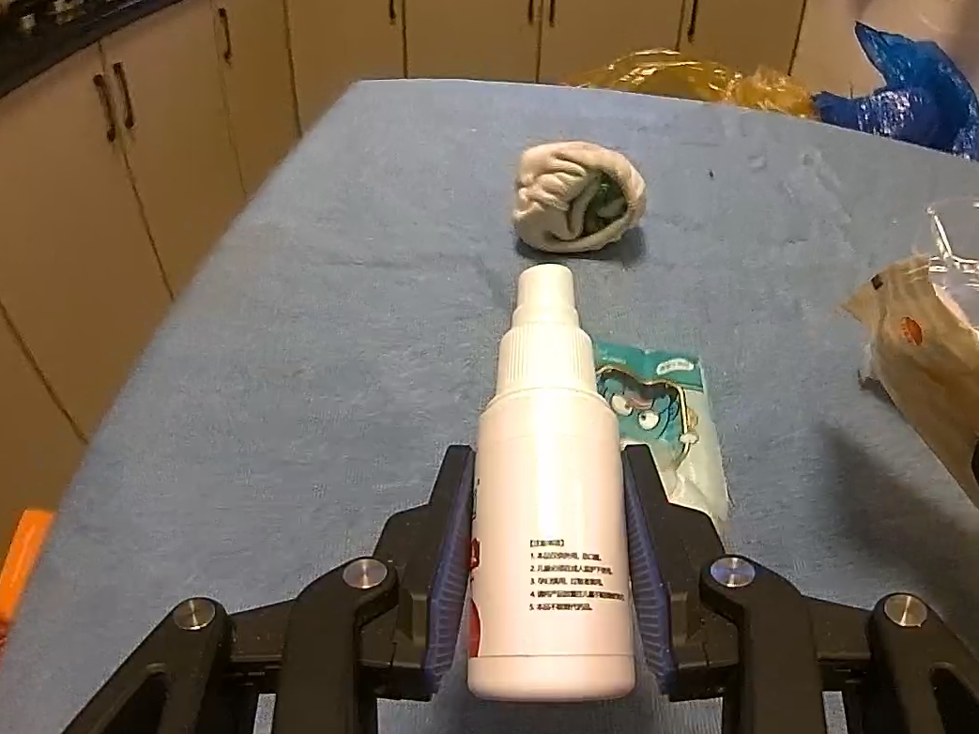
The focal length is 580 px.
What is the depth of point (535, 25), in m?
1.382
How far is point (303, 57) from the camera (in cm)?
142.7
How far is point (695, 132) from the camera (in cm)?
43.1
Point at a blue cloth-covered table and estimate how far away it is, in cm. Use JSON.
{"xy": [328, 346], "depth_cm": 22.4}
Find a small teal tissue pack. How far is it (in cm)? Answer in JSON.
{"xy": [662, 412], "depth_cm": 18.9}
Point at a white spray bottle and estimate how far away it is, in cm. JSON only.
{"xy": [551, 496], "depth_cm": 9.8}
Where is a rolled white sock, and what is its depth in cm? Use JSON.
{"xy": [577, 196], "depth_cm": 27.0}
